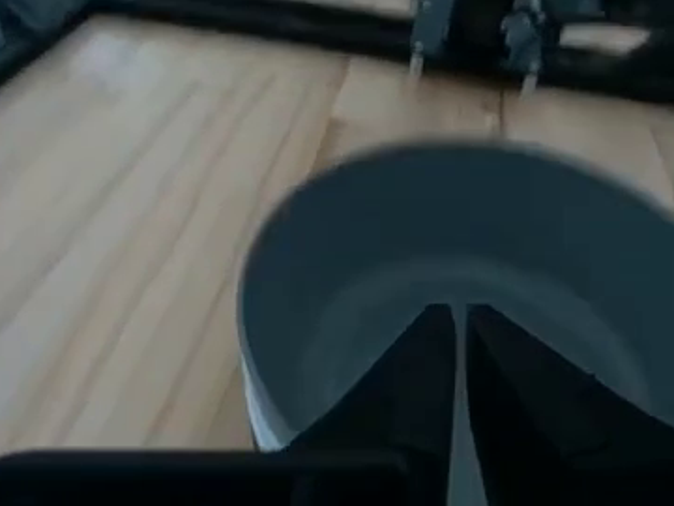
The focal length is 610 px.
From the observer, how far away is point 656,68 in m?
0.567

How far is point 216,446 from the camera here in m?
0.282

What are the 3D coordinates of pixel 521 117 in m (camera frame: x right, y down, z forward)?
(0.163, -0.120, 0.518)

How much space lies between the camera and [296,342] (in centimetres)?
21.2

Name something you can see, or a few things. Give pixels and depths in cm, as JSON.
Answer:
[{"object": "grey top bowl", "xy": [562, 267], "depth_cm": 23.9}]

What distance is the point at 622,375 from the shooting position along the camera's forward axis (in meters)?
0.216

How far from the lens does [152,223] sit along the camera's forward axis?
0.389 m

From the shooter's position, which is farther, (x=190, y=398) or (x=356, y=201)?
(x=190, y=398)

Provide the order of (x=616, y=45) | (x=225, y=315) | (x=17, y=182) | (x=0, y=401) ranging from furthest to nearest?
(x=616, y=45), (x=17, y=182), (x=225, y=315), (x=0, y=401)

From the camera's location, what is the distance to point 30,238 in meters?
0.373

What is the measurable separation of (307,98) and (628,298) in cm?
35.4

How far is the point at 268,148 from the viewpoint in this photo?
17.94 inches

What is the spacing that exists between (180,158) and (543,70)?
0.345 metres

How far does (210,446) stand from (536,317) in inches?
6.11

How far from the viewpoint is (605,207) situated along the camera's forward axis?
8.72 inches

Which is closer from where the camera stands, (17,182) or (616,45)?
(17,182)

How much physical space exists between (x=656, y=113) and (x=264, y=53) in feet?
1.229

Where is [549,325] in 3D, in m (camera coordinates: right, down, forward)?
(0.086, 0.029, 0.238)
